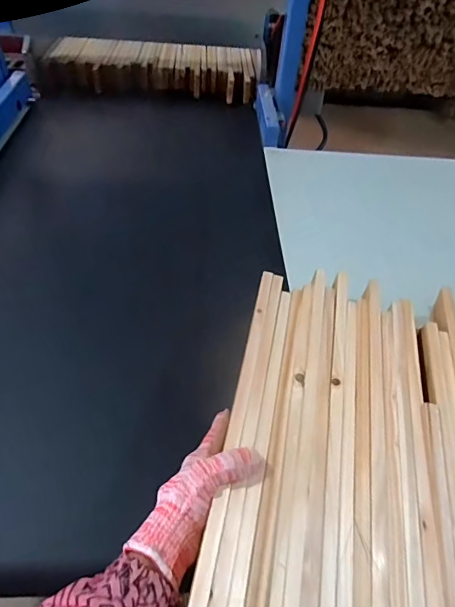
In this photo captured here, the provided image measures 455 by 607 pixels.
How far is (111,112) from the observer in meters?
1.062

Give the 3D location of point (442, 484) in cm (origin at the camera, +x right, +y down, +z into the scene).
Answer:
(21.3, 18.0, 42.9)

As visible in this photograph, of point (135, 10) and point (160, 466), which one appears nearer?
point (160, 466)

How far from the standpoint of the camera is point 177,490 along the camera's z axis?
39.0 cm

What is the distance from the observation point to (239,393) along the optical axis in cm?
48.0

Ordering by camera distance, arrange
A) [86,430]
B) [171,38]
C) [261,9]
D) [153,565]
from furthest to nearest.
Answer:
[171,38] > [261,9] > [86,430] > [153,565]

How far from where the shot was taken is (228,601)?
0.340m

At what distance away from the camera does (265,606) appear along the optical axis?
13.55 inches

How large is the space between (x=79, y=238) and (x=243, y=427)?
510 millimetres

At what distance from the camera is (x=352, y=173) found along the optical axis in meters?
1.086

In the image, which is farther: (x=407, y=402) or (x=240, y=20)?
(x=240, y=20)

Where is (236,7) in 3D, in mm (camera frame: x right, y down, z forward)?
(21, -701, 1028)

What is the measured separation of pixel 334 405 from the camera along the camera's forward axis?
482 millimetres

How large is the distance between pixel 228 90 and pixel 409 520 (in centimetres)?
113.9

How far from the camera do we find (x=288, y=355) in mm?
522

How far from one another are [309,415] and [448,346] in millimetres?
222

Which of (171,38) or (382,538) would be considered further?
(171,38)

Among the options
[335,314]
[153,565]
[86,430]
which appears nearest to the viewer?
[153,565]

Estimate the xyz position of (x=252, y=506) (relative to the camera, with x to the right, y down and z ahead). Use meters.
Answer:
(0.023, 0.184, 0.394)

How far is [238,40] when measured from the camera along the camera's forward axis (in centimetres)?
106.9

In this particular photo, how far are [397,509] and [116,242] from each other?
24.66 inches

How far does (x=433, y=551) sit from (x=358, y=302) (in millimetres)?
308

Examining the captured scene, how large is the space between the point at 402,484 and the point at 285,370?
0.165 meters
